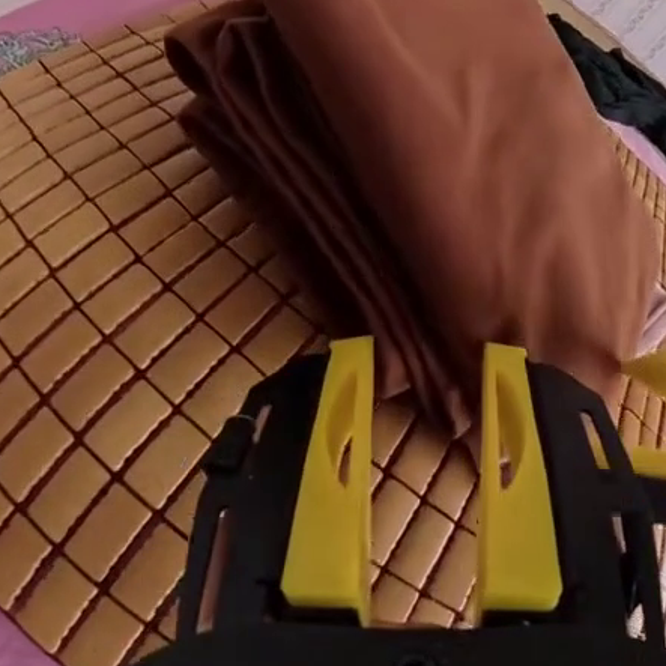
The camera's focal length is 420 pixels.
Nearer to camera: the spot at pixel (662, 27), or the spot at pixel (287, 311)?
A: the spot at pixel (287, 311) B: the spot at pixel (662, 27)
A
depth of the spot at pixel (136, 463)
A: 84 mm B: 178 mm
B
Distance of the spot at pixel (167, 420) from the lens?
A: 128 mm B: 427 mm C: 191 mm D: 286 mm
C
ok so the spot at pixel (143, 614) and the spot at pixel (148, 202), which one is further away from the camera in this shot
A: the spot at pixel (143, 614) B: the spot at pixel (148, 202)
B
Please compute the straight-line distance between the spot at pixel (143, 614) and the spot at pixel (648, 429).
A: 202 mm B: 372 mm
B
